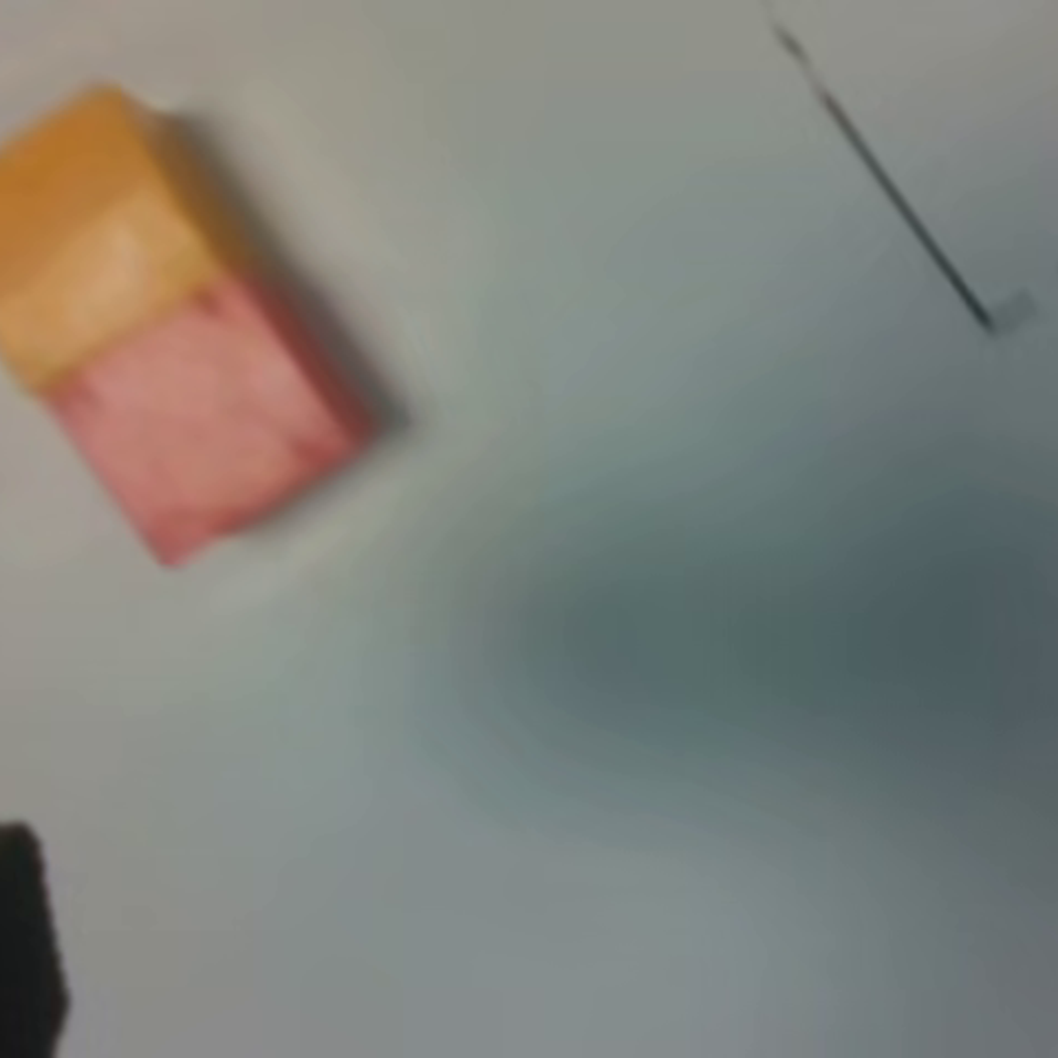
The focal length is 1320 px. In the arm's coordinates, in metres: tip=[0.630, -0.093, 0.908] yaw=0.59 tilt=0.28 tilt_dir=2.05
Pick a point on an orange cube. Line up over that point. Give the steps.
Orange cube: pixel (60, 232)
Spot straight below the gripper: (536, 595)
Offset right in the image ~ -0.082 m
Offset up in the image ~ 0.070 m
Image right, in the arm's axes = (cos(yaw), sin(yaw)) = (cos(0.59), sin(0.59)) = (0.831, 0.556)
Image up, in the arm's axes = (-sin(yaw), cos(yaw)) = (-0.556, 0.831)
Move = offset right * image right + offset up * image up = -0.082 * (0.831, 0.556) + 0.070 * (-0.556, 0.831) = (-0.107, 0.013) m
New position = tip + move = (0.630, -0.093) + (-0.107, 0.013) = (0.523, -0.080) m
Length of the move = sqrt((-0.107)**2 + 0.013**2) = 0.108 m
Already lined up (within 0.02 m)? 0.108 >= 0.02, so no
